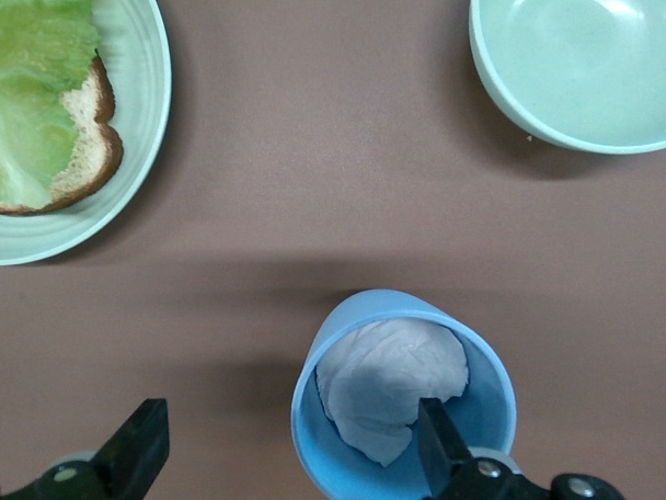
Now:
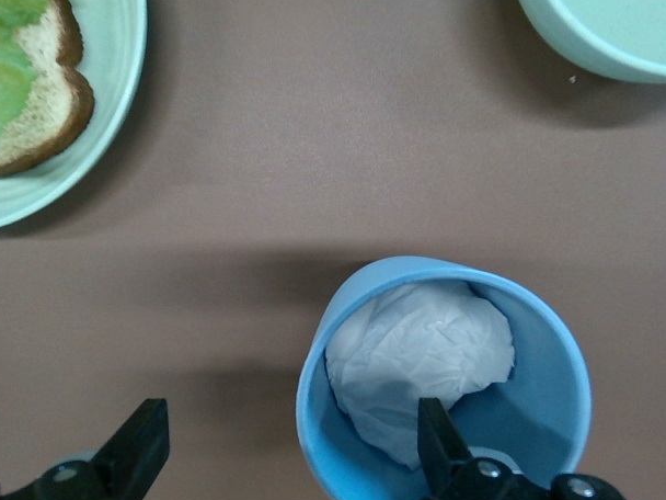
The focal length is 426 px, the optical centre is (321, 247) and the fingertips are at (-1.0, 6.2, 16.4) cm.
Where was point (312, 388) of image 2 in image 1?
[304, 399]
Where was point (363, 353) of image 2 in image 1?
[347, 370]
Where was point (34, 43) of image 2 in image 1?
[76, 104]
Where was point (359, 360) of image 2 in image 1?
[344, 376]
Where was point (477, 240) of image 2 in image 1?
[448, 273]
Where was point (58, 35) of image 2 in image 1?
[96, 98]
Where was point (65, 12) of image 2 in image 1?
[102, 79]
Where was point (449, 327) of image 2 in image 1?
[419, 349]
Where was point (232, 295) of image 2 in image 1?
[237, 309]
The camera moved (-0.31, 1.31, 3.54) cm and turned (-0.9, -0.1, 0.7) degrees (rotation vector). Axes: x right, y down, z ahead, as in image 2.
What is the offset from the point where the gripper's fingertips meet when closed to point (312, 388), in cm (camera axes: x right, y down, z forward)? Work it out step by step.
Same point in image 1: (304, 399)
Lens distortion: small
Corrected for the turn = (304, 399) rotated by (0.9, 0.1, -0.7) degrees = (307, 392)
Disparity in x = 307 - 312 = -5 px, too small to triangulate
Depth ≈ 13.1 cm
Right of the camera = (x - centre x) · depth / focal length = (312 - 321) · 13.1 / 426 = -0.3 cm
Down from the camera = (y - centre y) · depth / focal length = (388 - 247) · 13.1 / 426 = 4.3 cm
Offset = (right, down, depth) - fingertips = (-0.3, 4.3, 13.1) - (-1.0, 6.2, 16.4) = (0.7, -1.9, -3.3) cm
Would the fingertips close on that exact spot? no
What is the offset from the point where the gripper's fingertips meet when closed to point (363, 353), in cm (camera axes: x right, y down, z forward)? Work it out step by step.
Same point in image 1: (347, 370)
Lens distortion: small
Corrected for the turn = (347, 370) rotated by (0.9, 0.1, -0.7) degrees = (349, 362)
Disparity in x = 349 - 363 = -14 px
Pixels from centre = 349 - 321 = 28 px
Depth = (focal length · move right - pixels from centre · move ahead) / disparity = (426 · (-0.31) - 28 · 3.54) / (-14) = (-132.06 - 99.12) / (-14) = -231.18 / (-14) = 16.5 cm
Right of the camera = (x - centre x) · depth / focal length = (363 - 321) · 16.5 / 426 = 1.6 cm
Down from the camera = (y - centre y) · depth / focal length = (353 - 247) · 16.5 / 426 = 4.1 cm
Offset = (right, down, depth) - fingertips = (1.6, 4.1, 16.5) - (-1.0, 6.2, 16.4) = (2.6, -2.1, 0.1) cm
Would the fingertips close on that exact spot? no
